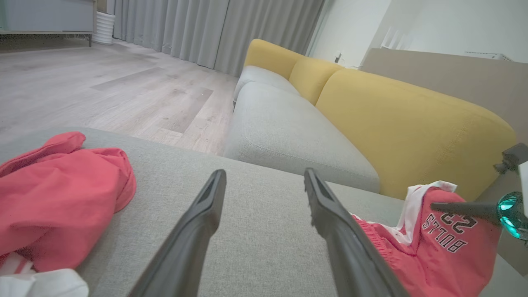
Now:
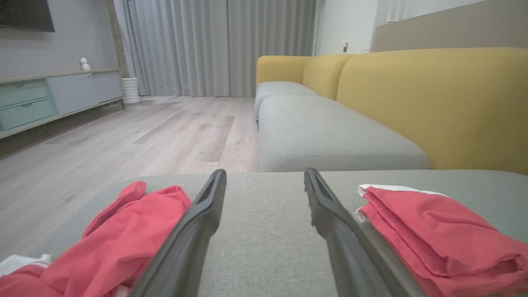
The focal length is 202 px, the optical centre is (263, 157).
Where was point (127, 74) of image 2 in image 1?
[104, 9]
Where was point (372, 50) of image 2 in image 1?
[361, 69]
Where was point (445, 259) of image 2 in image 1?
hidden
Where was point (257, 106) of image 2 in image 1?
[238, 88]
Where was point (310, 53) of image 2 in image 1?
[304, 52]
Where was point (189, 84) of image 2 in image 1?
[172, 42]
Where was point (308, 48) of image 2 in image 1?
[304, 46]
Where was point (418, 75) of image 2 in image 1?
[394, 105]
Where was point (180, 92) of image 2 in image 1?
[160, 48]
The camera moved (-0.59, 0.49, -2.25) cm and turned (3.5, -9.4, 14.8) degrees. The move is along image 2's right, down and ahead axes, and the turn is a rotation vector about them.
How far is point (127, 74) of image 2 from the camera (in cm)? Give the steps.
Match in image 1: (104, 9)
Lens distortion: too large to triangulate
Estimated depth ≈ 291.8 cm
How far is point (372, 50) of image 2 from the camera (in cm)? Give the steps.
Match in image 1: (361, 69)
Lens distortion: small
Without the rotation = (361, 69) rotated by (-3.5, 9.4, -14.8) degrees = (375, 49)
Shift in x = 375 − 372 = 3 px, too small to triangulate
Estimated depth ≈ 166.8 cm
